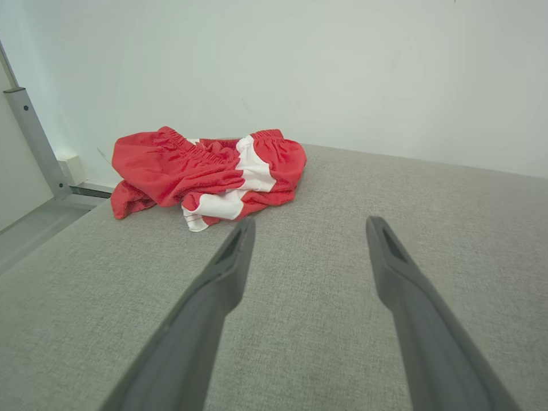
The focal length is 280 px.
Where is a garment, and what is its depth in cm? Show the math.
Location: (227, 177)
Edges: (122, 177), (297, 182)
Apparent size = √((297 − 122)² + (182 − 177)²) = 175 px
True size ≈ 19.0 cm
Depth = focal length × true size ÷ apparent size = 280 × 19.0 ÷ 175 = 30.4 cm
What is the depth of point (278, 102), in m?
0.62
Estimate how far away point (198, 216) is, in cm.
27.2
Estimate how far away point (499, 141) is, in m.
0.57
